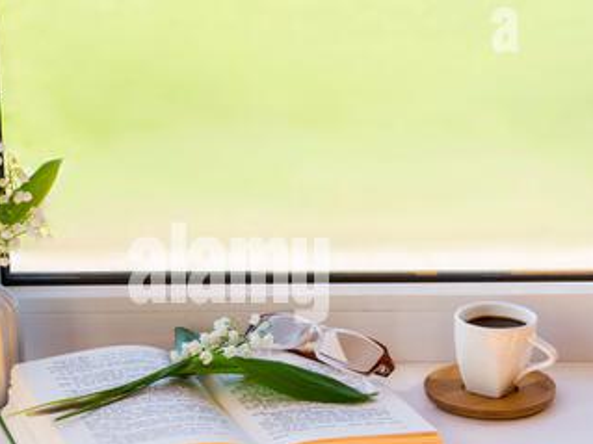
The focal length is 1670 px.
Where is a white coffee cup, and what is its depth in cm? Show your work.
Location: (497, 348)
Edge pixels: (454, 331), (549, 366)
Apparent span = sqrt((549 - 454)^2 + (366 - 331)^2) = 101 px
Physical span: about 7.1 cm
Depth = focal length * physical span / apparent span = 1670 * 7.1 / 101 = 117.4 cm
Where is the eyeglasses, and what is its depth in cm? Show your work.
Location: (328, 344)
Edge pixels: (250, 327), (395, 366)
Apparent span = sqrt((395 - 250)^2 + (366 - 327)^2) = 150 px
Physical span: about 10.9 cm
Depth = focal length * physical span / apparent span = 1670 * 10.9 / 150 = 121.4 cm
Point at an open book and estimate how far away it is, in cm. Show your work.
Location: (192, 431)
Edge pixels: (6, 431), (437, 435)
Apparent span = sqrt((437 - 6)^2 + (435 - 431)^2) = 431 px
Physical span: about 28.1 cm
Depth = focal length * physical span / apparent span = 1670 * 28.1 / 431 = 108.9 cm
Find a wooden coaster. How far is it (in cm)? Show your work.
Location: (489, 407)
Edge pixels: (426, 392), (553, 398)
Apparent span = sqrt((553 - 426)^2 + (398 - 392)^2) = 127 px
Physical span: about 9.0 cm
Depth = focal length * physical span / apparent span = 1670 * 9.0 / 127 = 118.3 cm
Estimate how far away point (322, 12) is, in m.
1.248
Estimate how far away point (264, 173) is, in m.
1.285
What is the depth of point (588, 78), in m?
1.261
